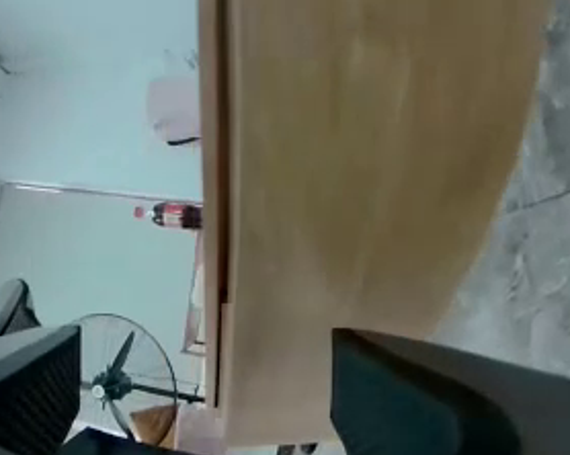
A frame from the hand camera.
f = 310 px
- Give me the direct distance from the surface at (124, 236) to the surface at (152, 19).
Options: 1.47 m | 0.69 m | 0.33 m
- 1.47 m
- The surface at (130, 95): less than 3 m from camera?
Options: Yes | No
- Yes
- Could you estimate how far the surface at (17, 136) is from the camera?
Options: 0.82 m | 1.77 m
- 1.77 m
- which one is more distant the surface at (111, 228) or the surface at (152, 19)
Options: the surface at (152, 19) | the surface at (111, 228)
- the surface at (111, 228)
